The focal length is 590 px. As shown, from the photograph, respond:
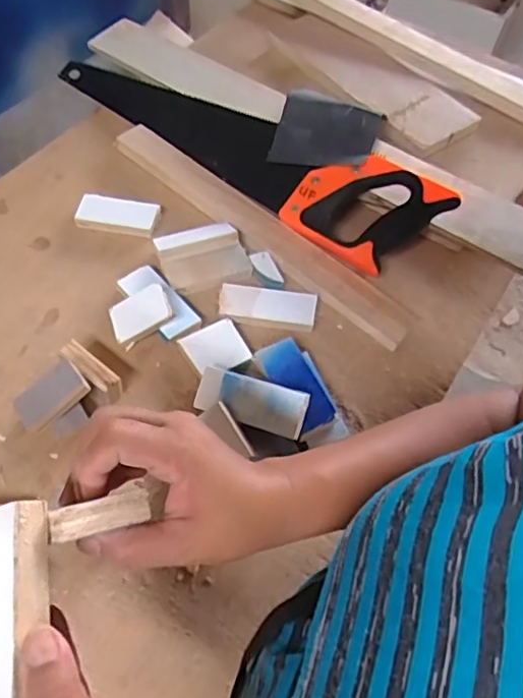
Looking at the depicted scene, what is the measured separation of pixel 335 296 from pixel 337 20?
0.426 meters

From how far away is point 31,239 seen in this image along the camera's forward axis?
0.601 metres

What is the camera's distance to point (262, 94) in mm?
682

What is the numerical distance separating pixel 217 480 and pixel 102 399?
9.07 inches

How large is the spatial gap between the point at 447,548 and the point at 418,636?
3.7 centimetres

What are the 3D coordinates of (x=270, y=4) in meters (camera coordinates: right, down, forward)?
(0.013, -0.527, 0.864)

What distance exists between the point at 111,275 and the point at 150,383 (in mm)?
129

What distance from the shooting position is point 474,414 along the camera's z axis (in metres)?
0.414

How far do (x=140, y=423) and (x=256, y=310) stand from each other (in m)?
0.288

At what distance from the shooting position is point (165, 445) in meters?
0.300

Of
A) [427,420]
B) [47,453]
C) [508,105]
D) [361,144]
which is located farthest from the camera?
[508,105]

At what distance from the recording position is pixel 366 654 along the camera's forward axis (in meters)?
0.266

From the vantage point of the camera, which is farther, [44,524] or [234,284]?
[234,284]

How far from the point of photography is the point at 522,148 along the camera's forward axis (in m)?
0.717

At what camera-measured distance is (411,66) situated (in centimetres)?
74.4

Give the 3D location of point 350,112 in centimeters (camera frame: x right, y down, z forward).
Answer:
(9.7, -26.1, 63.7)

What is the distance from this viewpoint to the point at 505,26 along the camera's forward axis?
2.046m

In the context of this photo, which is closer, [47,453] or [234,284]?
[47,453]

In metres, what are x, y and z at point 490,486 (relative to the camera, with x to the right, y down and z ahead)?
(0.100, 0.060, 0.272)

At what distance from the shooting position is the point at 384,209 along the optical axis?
0.645 metres

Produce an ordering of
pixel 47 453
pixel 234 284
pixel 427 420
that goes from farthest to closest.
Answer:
pixel 234 284, pixel 47 453, pixel 427 420

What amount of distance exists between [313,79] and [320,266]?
30.8 centimetres

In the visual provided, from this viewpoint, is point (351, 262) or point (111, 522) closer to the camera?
point (111, 522)
